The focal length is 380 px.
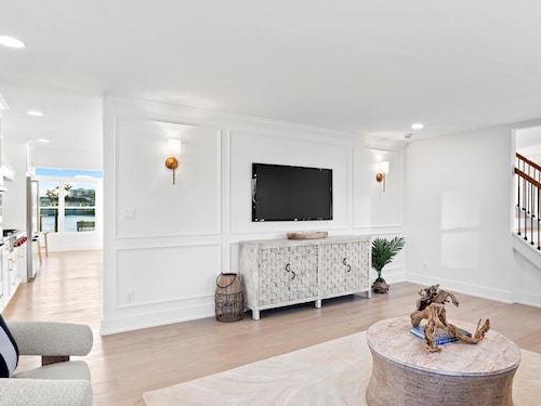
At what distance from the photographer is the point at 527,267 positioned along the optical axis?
4.67m

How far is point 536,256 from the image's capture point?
453cm

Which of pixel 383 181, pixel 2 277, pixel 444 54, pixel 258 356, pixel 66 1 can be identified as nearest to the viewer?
pixel 66 1

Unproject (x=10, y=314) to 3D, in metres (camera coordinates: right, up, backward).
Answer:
(-3.06, -1.32, -4.69)

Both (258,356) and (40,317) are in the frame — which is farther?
(40,317)

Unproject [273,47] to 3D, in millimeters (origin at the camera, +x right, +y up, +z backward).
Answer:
(24, 1078, -2605)

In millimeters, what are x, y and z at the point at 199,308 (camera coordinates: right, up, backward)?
(-805, -1208, -4399)

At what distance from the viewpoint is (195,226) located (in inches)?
174

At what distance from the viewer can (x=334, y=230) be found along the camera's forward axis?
5.49 m

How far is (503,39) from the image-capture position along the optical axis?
2.36 m

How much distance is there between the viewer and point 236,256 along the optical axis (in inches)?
183

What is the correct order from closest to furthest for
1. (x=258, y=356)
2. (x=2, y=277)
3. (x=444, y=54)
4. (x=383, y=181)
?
(x=444, y=54) → (x=258, y=356) → (x=2, y=277) → (x=383, y=181)

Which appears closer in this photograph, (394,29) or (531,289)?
(394,29)

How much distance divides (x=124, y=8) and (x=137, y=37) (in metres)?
0.38

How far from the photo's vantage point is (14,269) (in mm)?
5613

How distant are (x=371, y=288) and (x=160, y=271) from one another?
298 cm

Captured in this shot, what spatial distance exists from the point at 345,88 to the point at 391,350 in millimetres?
2351

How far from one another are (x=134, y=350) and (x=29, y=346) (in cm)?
160

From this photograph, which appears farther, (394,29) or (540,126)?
(540,126)

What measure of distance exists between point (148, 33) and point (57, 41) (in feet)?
2.19

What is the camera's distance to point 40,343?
6.57 feet

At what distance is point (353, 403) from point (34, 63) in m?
3.40

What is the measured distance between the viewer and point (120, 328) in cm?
398
